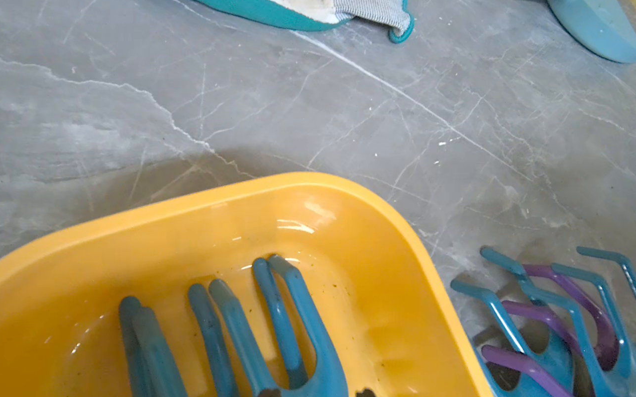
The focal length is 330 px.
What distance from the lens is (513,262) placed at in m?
0.222

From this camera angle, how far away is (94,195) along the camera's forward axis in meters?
0.168

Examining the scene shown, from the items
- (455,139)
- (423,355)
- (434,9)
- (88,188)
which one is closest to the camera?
(423,355)

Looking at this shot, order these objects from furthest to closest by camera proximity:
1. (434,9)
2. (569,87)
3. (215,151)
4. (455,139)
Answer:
(569,87), (434,9), (455,139), (215,151)

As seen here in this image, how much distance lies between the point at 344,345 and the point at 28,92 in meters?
0.210

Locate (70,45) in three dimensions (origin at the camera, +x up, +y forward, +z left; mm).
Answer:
(82, 194, 143)

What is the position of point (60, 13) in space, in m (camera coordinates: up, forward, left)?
(0.101, 0.199, 0.152)

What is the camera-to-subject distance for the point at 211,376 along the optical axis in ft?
0.495

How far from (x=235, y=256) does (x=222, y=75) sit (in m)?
0.114

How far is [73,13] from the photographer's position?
202 millimetres

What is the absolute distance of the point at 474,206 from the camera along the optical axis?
0.240 metres

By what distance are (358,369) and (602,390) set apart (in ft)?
0.423

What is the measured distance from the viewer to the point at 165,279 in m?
0.156

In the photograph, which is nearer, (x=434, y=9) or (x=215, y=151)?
(x=215, y=151)

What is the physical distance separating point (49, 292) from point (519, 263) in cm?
25.0

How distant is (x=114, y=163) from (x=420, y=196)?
0.613ft

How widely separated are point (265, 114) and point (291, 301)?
4.42 inches

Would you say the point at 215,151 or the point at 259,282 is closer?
the point at 259,282

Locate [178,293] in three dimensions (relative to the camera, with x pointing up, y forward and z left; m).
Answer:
(-0.044, 0.160, 0.069)

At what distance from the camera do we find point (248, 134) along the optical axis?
0.207 meters

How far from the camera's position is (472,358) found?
0.123 m

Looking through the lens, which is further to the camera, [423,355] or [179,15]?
[179,15]

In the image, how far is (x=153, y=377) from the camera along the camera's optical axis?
0.129m
